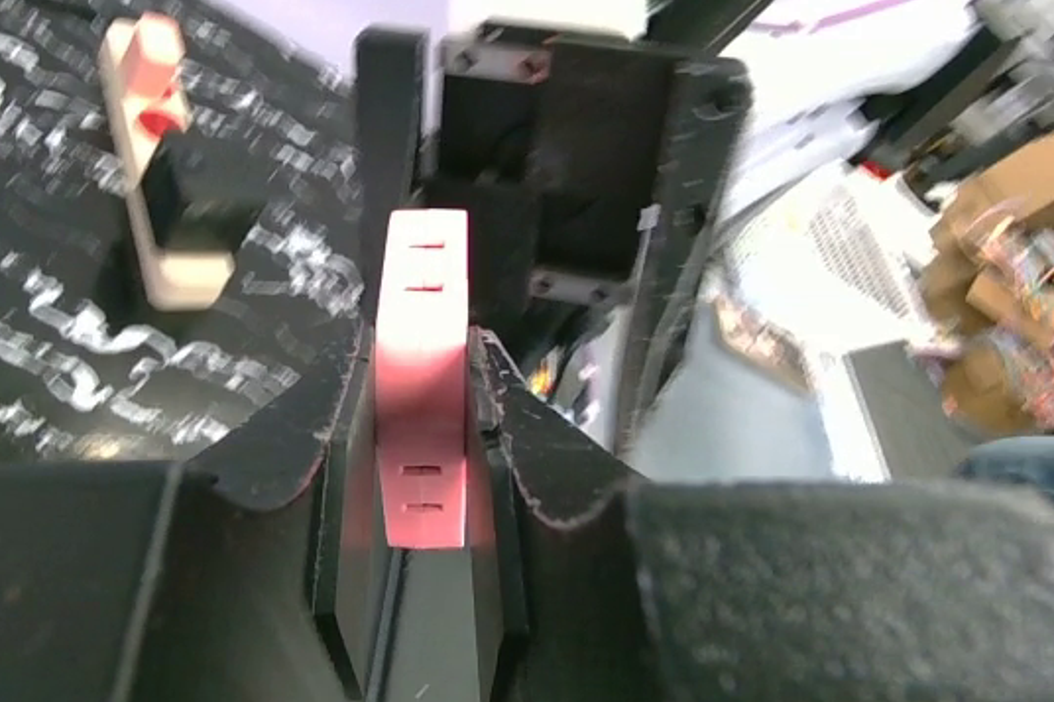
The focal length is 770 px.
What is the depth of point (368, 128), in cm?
21.5
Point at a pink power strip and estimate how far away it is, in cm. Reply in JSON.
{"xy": [423, 299], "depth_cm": 14.2}
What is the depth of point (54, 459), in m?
0.409
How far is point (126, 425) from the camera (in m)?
0.442
